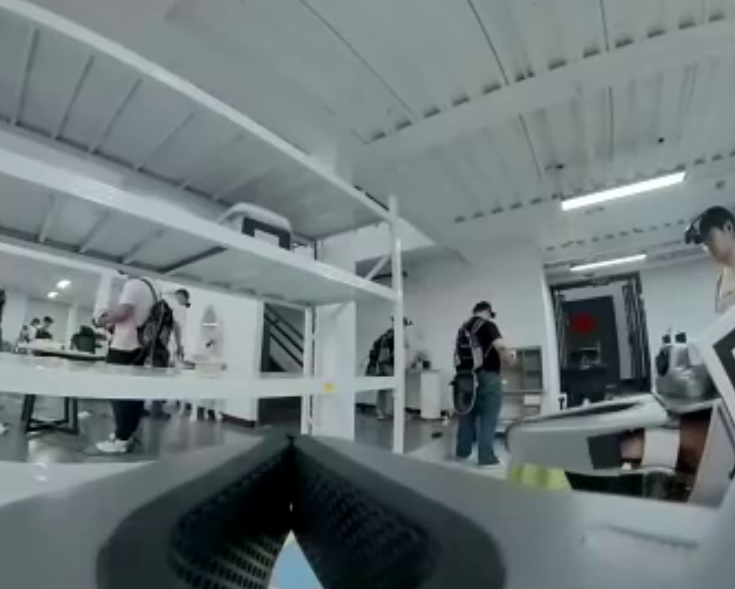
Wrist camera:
Operator: What's the distance to pixel <140, 326> from the camera position?
Robot: 2.13m
Operator: Tell me which of pixel <277, 164> and pixel <443, 162> is more distant from the lens.
Robot: Pixel <443, 162>
Operator: Estimate depth: pixel <344, 399>.
Robot: 1.90m
Operator: I want the one farther from the camera, pixel <556, 379> or pixel <342, 406>.
Robot: Pixel <556, 379>
Operator: What distance separates pixel <361, 63> from the camera?
Robot: 1.82m
